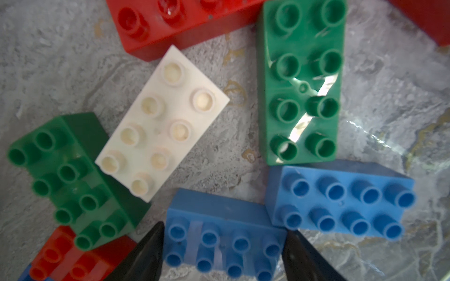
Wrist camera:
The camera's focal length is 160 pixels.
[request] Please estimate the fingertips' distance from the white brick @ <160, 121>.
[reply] Right now, the white brick @ <160, 121> is 0.069m from the gripper tips.
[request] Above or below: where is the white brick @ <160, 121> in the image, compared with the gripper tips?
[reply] The white brick @ <160, 121> appears above the gripper tips in the image.
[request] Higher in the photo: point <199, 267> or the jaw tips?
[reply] In the photo, the jaw tips appear higher than point <199, 267>.
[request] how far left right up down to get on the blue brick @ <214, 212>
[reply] The lateral and vertical move bringing the gripper in line with the blue brick @ <214, 212> is 0.005m to the left and 0.017m up.
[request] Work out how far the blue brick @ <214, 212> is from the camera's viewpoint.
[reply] The blue brick @ <214, 212> sits 0.084m from the camera.
